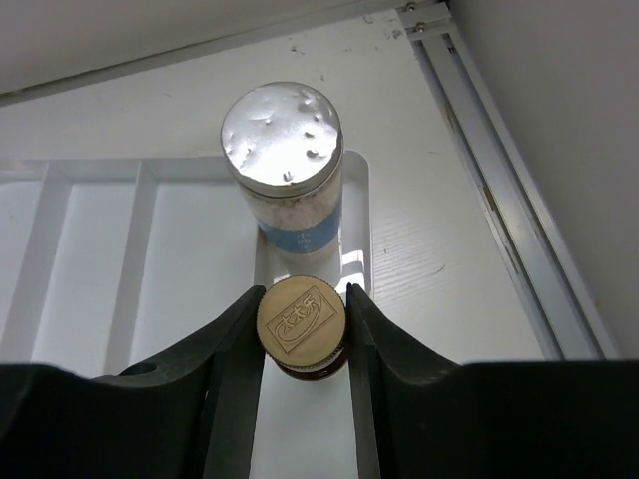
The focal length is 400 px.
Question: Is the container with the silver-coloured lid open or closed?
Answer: The container with the silver-coloured lid is closed.

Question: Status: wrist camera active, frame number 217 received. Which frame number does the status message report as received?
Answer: The status message reports that frame number 217 was received.

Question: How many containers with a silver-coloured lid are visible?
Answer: There is one container with a silver-coloured lid.

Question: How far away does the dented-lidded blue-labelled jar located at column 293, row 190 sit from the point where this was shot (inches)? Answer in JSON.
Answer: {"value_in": 7.0}

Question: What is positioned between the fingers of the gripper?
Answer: A container with a tan embossed cap

